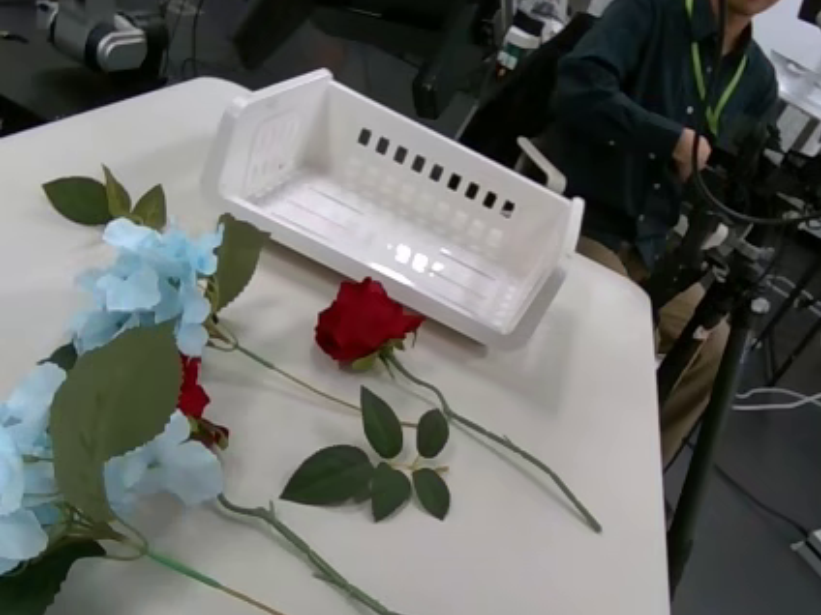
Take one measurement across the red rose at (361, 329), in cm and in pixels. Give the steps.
Physical size ~ 7.2 cm
Endpoints: (338, 360), (388, 296)
Size in the image = sqrt((388 - 338)**2 + (360 - 296)**2) = 81 px
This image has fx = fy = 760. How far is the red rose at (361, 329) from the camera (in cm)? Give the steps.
Distance = focal length * physical size / size in the image = 760 * 7.2 / 81 = 67.6 cm
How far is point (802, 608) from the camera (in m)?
1.965
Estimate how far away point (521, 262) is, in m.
0.966
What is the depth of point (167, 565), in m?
0.444
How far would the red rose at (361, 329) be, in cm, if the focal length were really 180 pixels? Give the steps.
Distance = focal length * physical size / size in the image = 180 * 7.2 / 81 = 16.0 cm
